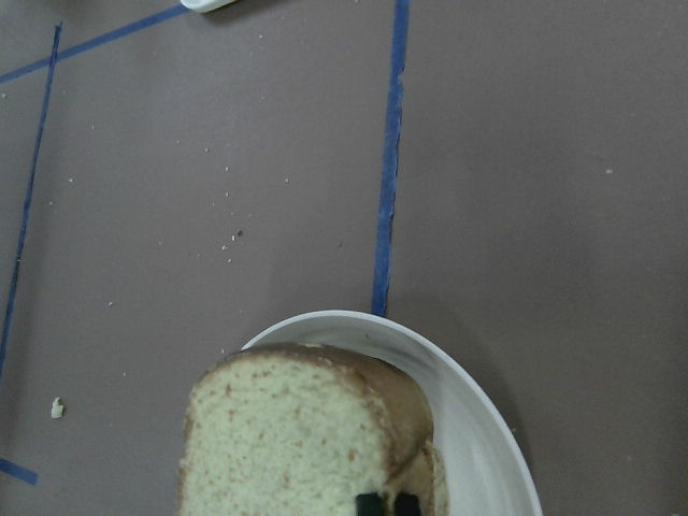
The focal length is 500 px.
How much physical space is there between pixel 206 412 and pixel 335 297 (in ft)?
0.409

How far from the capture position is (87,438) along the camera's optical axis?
39.0 cm

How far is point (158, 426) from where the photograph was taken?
35.1 cm

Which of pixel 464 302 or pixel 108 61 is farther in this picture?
pixel 108 61

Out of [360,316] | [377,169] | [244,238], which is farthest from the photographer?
[244,238]

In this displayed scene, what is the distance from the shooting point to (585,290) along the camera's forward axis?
0.224m

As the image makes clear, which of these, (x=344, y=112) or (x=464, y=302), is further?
(x=344, y=112)

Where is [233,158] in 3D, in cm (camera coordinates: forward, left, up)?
(35.3, 7.9, 7.0)

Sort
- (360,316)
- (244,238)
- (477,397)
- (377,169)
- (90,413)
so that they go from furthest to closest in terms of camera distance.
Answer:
1. (90,413)
2. (244,238)
3. (377,169)
4. (360,316)
5. (477,397)

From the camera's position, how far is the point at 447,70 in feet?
0.908

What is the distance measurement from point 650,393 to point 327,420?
14.2 centimetres

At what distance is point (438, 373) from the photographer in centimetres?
23.7

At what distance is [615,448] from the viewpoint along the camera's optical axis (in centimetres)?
20.8

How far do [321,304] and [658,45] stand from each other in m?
0.212

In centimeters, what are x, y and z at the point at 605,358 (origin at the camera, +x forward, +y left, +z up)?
(21.6, -11.4, -4.5)

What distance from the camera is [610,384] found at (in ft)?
0.699

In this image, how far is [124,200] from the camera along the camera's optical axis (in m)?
0.413

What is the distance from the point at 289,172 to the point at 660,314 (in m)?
0.220

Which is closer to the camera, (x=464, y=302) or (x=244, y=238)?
(x=464, y=302)

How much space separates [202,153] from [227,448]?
25.4 centimetres

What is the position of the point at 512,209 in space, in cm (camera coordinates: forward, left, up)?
(24.7, -8.4, 2.3)

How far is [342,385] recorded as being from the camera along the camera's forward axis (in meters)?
0.155

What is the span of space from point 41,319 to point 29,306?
0.087ft
